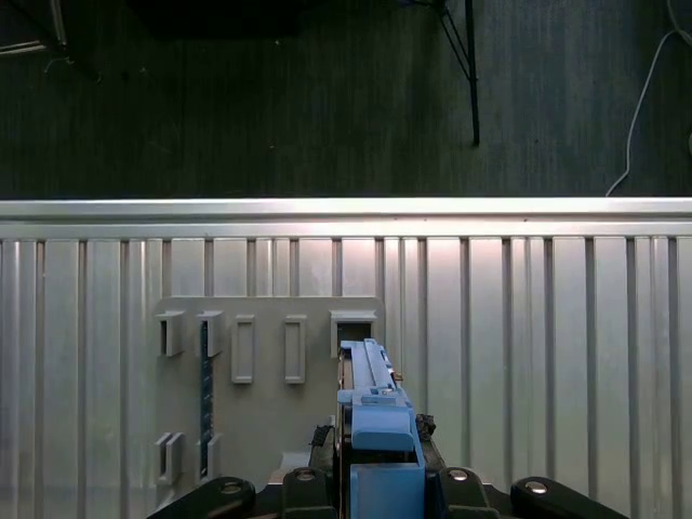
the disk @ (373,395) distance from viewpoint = 5.9 inches.
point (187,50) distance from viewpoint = 48.3 inches.
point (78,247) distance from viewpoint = 15.5 inches.
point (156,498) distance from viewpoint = 15.2 inches.
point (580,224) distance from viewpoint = 15.8 inches.
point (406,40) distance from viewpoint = 48.4 inches.
